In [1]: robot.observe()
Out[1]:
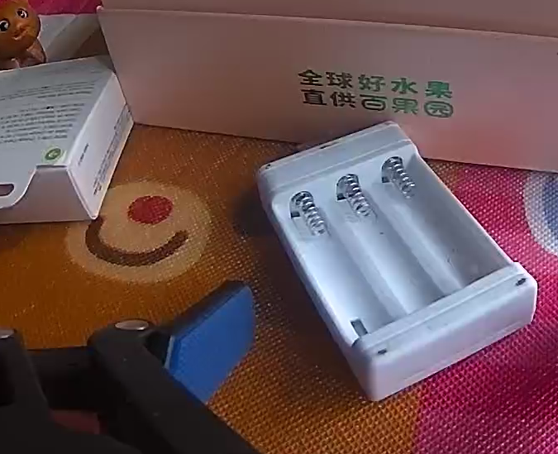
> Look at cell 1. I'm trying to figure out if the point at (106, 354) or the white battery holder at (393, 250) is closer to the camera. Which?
The point at (106, 354)
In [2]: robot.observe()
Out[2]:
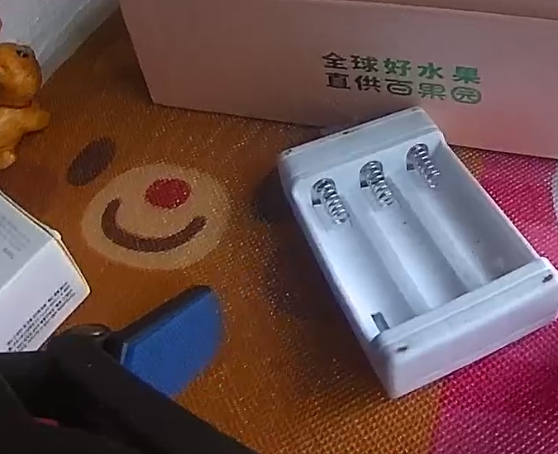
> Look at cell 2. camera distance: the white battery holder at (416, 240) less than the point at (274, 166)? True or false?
True
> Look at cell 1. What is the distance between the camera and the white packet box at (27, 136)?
About 20.3cm
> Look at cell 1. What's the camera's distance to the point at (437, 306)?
About 14.2cm
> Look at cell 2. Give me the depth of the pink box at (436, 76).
About 17.2cm
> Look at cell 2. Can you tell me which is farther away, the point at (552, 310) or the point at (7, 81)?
The point at (7, 81)
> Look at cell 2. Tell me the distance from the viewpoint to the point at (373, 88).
About 18.5cm
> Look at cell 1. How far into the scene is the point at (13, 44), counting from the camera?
About 26.1cm
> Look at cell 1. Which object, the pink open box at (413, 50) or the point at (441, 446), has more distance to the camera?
The pink open box at (413, 50)
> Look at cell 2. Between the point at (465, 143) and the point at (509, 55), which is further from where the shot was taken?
The point at (465, 143)
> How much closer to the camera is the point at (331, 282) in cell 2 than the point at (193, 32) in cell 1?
4.2cm
